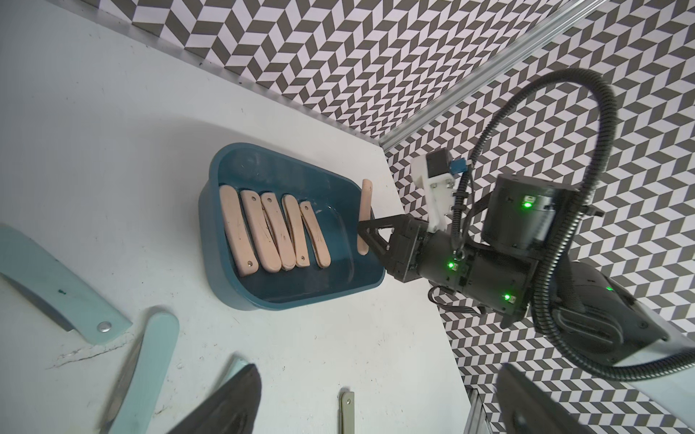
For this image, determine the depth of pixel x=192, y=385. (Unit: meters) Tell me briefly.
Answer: Looking through the camera, pixel x=192, y=385 is about 0.21 m away.
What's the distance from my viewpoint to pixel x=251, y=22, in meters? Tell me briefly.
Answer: Pixel x=251, y=22 sits 0.32 m from the camera.
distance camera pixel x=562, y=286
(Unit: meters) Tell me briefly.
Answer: The picture puts pixel x=562, y=286 at a depth of 0.21 m.
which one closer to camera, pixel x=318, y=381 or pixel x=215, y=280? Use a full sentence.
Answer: In the comparison between pixel x=318, y=381 and pixel x=215, y=280, the closer to the camera is pixel x=215, y=280.
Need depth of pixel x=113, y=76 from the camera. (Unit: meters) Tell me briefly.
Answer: The z-distance from the camera to pixel x=113, y=76 is 0.24 m.
